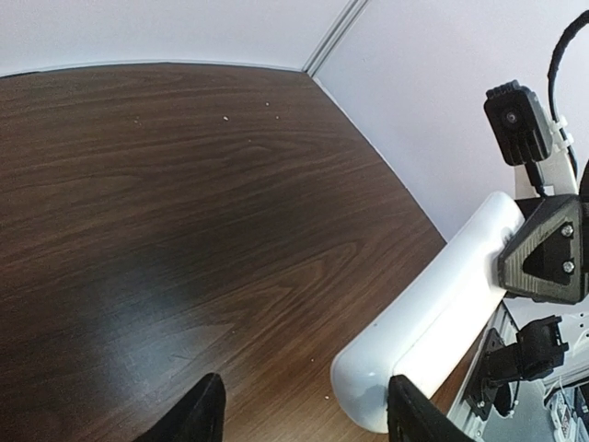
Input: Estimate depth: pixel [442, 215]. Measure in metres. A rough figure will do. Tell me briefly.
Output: The depth is 0.63 meters.
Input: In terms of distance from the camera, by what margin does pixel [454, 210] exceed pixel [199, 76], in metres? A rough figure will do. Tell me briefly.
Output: Just about 0.15 meters.
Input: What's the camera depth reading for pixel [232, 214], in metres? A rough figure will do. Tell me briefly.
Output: That's 0.35 meters.
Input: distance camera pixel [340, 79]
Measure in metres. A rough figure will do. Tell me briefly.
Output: The depth is 0.72 meters.
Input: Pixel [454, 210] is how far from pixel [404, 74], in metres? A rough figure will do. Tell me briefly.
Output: That's roughly 0.32 meters.
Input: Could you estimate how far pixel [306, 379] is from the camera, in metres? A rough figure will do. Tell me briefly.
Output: Maybe 0.28 meters.
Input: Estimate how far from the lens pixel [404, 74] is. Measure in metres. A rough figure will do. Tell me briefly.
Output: I'd say 0.61 meters.
